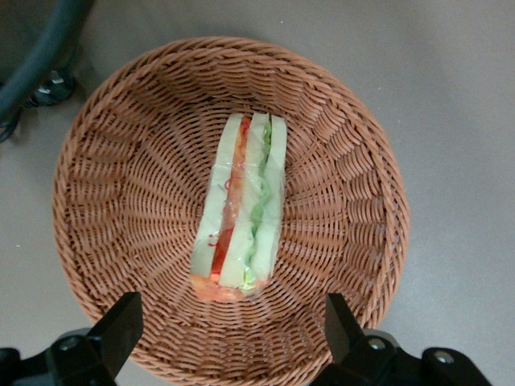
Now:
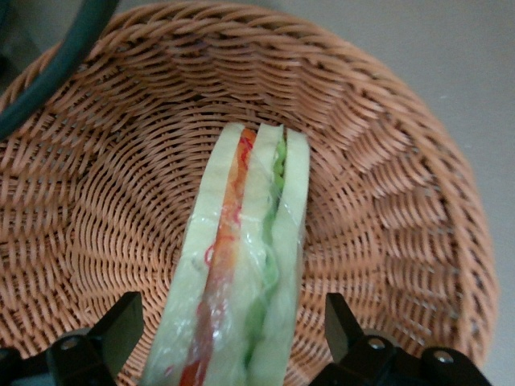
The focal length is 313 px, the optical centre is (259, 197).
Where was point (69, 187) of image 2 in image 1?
[122, 167]
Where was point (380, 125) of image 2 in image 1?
[328, 107]
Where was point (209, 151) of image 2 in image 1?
[219, 134]
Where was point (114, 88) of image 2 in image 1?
[154, 95]
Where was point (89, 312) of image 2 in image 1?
[137, 258]
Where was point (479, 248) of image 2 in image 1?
[395, 182]
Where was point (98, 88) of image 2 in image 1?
[144, 95]
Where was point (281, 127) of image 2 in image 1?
[267, 114]
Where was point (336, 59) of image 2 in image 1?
[296, 67]
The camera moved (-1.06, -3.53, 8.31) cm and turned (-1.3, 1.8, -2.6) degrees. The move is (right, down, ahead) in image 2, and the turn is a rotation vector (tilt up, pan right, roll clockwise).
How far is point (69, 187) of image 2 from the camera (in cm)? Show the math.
Match in image 1: (122, 167)
Lens distortion: small
Without the rotation = (122, 167) rotated by (1.3, -1.8, 2.6) degrees = (111, 153)
Disparity in x = 111 - 69 = 42 px
Pixels from centre = 111 - 259 = -148 px
Depth = (focal length · move right - pixels from centre · move ahead) / disparity = (313 · (-1.06) - (-148) · 8.31) / 42 = (-331.78 - (-1229.88)) / 42 = 898.1 / 42 = 21.4 cm
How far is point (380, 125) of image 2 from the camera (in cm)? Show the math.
Match in image 1: (328, 107)
Lens distortion: small
Without the rotation = (328, 107) rotated by (1.3, -1.8, 2.6) degrees = (322, 103)
Disparity in x = 322 - 380 = -58 px
Pixels from centre = 322 - 259 = 63 px
Depth = (focal length · move right - pixels from centre · move ahead) / disparity = (313 · (-1.06) - 63 · 8.31) / (-58) = (-331.78 - 523.53) / (-58) = -855.31 / (-58) = 14.7 cm
